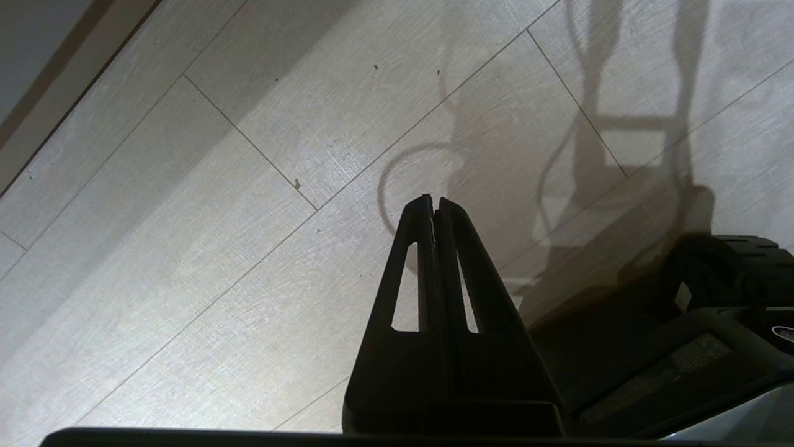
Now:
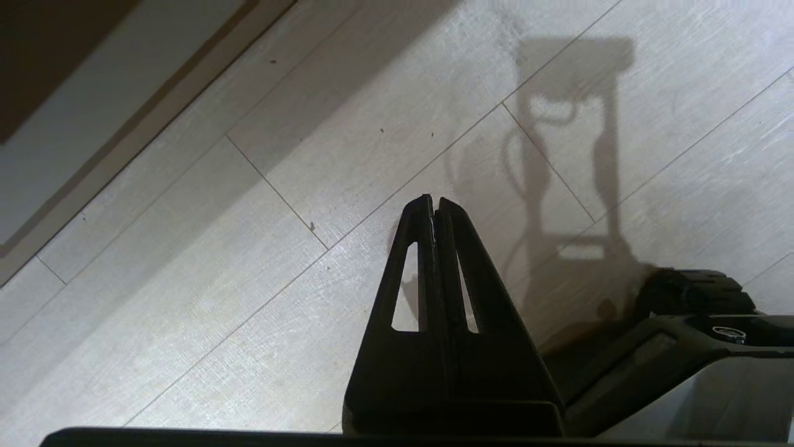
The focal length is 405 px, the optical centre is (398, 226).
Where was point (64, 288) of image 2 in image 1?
[25, 255]
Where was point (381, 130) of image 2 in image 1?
[375, 66]
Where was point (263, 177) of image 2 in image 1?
[235, 127]
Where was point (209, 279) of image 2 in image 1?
[185, 243]
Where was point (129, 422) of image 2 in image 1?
[122, 384]
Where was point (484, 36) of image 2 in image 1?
out of view
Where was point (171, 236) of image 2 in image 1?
[136, 196]
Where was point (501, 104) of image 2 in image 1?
[525, 31]
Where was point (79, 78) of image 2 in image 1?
out of view
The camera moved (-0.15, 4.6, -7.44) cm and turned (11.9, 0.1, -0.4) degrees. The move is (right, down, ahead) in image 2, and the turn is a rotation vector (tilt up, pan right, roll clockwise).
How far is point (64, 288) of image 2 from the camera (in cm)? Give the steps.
Match in image 1: (25, 255)
Lens distortion: small
Corrected for the turn = (25, 255) rotated by (-11.9, -0.1, 0.4) degrees = (9, 339)
Parallax in x = 9 - 64 = -55 px
Pixels from centre = 9 - 398 = -389 px
Depth = (focal length * move right - pixels from centre * move ahead) / parallax = (405 * (-0.15) - (-389) * (-7.44)) / (-55) = (-60.75 - 2894.16) / (-55) = -2954.91 / (-55) = 53.7 cm
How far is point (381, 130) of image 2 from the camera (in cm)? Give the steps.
Match in image 1: (375, 66)
Lens distortion: small
Corrected for the turn = (375, 66) rotated by (-11.9, -0.1, 0.4) degrees = (376, 157)
Parallax in y = 157 - 130 = 27 px
Pixels from centre = 157 - 226 = -69 px
Depth = (focal length * move down - pixels from centre * move ahead) / parallax = (405 * 4.6 - (-69) * (-7.44)) / 27 = (1863 - 513.36) / 27 = 1349.64 / 27 = 50.0 cm
